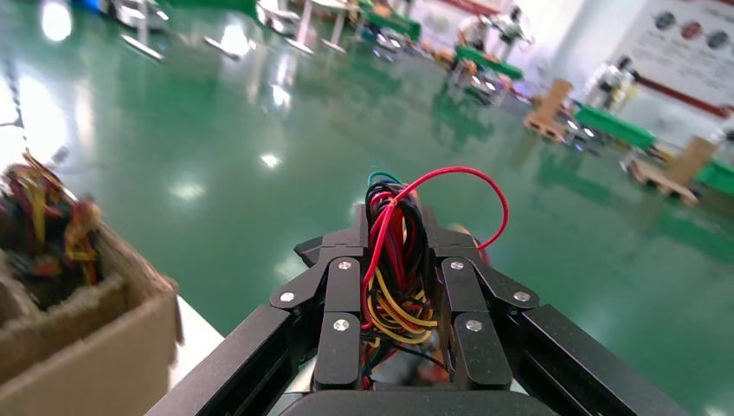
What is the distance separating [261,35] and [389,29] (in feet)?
12.375

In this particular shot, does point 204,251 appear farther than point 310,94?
No

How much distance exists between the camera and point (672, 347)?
2576 mm

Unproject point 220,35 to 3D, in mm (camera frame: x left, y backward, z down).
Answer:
(2018, -5068, -2393)

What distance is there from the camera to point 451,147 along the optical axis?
4.466 m

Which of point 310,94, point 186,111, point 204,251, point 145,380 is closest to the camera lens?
point 145,380

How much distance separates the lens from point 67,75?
2.842 meters

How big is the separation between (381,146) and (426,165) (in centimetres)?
48.6

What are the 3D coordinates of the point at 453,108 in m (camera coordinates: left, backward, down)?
(-1.350, -6.033, -1.655)

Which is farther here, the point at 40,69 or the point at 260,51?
the point at 260,51

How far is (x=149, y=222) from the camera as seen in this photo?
75.67 inches

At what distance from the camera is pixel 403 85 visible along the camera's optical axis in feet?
20.376

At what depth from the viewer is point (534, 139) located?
6177 mm

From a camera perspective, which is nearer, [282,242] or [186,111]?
[282,242]

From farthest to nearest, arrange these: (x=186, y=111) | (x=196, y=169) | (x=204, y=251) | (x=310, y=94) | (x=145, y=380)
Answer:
(x=310, y=94) > (x=186, y=111) > (x=196, y=169) > (x=204, y=251) > (x=145, y=380)

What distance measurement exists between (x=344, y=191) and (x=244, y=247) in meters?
1.008

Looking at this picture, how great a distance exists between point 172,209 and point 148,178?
1.019 ft

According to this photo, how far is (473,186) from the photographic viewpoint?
374.9 centimetres

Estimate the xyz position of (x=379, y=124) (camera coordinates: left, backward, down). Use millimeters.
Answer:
(-113, -4306, -1001)

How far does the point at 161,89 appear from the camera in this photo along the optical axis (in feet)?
10.416

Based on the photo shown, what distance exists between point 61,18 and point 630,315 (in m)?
5.711

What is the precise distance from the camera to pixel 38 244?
459 millimetres

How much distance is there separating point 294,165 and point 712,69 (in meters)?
7.880
